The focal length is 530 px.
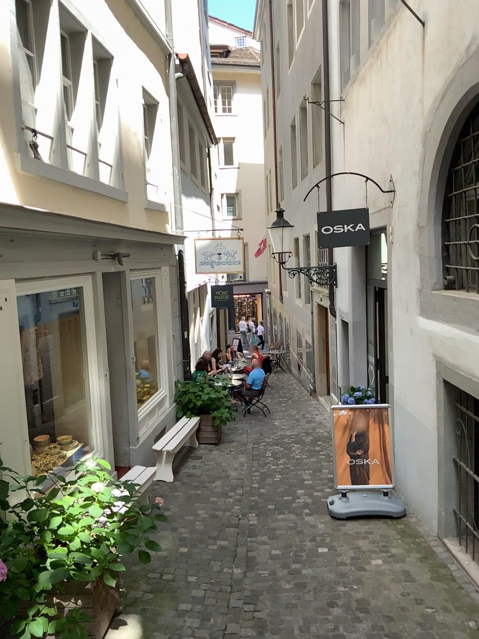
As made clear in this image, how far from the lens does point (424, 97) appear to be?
4.32m

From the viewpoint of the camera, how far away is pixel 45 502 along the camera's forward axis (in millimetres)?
3424

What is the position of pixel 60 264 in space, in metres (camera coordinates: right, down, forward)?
(-1.60, -0.47, 4.73)

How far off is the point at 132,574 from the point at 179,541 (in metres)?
0.70

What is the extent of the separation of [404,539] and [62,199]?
436cm

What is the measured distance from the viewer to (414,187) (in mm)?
4742

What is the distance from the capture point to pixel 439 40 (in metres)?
4.04

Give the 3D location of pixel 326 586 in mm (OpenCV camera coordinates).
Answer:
(677, 2108, 4172)

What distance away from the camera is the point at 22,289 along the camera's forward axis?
4.22m

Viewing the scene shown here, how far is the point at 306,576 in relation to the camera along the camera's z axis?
4.33 metres

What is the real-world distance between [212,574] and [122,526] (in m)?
1.08

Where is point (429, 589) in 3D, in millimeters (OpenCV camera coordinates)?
(1438, 2068, 4055)

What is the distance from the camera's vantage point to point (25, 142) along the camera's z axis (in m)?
4.21

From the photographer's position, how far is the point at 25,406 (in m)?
4.13

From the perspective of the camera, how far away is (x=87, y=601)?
3451 millimetres
